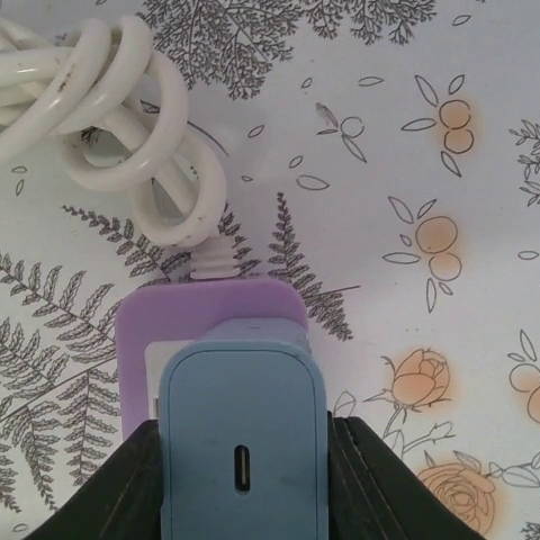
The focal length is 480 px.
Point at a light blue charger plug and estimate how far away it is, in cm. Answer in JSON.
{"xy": [243, 413], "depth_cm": 8.3}
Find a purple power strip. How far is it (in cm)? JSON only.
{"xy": [167, 312], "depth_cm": 12.1}
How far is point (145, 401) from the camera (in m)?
0.12
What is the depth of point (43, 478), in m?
0.15
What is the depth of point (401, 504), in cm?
6.2
